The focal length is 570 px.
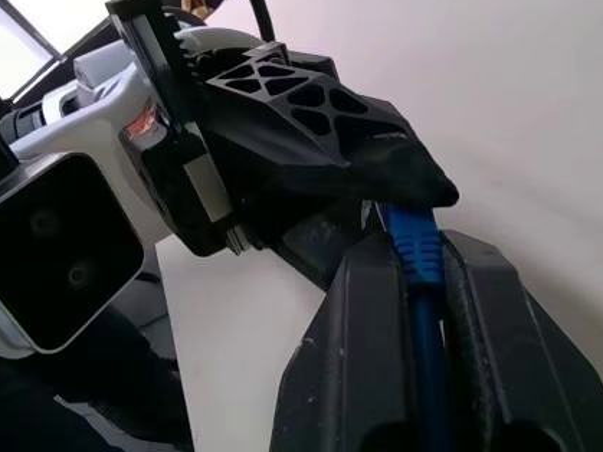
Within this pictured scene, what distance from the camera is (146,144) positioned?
0.15 meters

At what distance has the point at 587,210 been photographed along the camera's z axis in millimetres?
191

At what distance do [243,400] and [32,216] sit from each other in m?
0.13

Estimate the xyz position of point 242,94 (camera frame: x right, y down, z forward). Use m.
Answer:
(-0.013, -0.030, 0.132)

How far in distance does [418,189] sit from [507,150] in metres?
0.16

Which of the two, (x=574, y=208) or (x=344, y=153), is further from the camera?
(x=574, y=208)

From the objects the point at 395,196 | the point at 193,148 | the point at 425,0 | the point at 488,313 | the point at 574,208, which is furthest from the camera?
the point at 425,0

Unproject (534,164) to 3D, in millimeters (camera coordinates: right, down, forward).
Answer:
(93, -24, 218)

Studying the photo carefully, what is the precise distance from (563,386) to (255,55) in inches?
4.84

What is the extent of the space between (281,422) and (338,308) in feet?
0.05

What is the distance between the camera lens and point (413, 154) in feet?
0.32

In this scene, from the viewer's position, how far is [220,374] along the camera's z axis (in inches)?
10.43

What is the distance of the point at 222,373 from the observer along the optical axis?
0.867ft

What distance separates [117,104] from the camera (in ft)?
0.55

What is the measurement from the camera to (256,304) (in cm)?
27.8

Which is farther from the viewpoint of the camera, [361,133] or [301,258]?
[301,258]

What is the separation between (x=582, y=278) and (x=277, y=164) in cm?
11.8

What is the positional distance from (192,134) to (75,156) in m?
0.03

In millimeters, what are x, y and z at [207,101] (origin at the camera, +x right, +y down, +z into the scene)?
(-24, -32, 147)

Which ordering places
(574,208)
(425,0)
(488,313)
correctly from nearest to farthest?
(488,313), (574,208), (425,0)

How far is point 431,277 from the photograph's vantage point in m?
0.08

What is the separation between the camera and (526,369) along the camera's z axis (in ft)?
0.20
